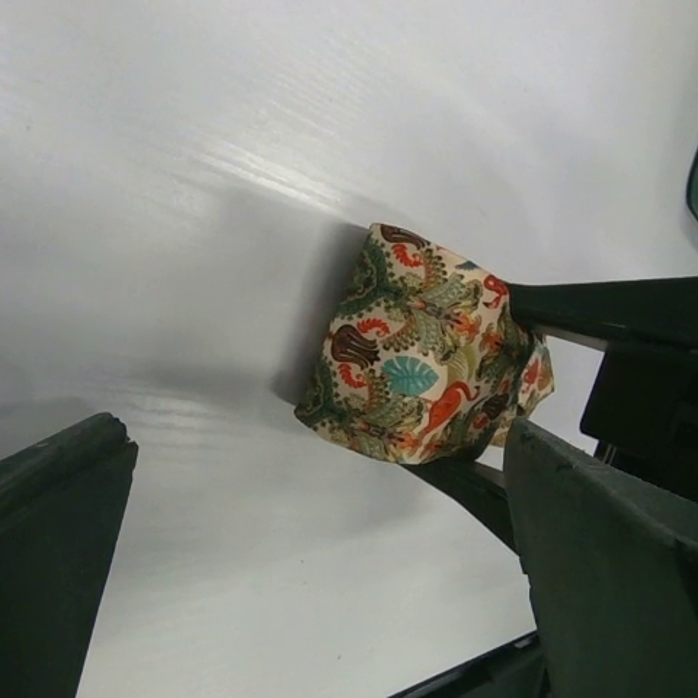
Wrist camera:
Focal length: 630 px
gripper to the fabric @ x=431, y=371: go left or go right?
Right
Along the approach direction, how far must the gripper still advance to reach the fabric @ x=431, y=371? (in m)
0.037m
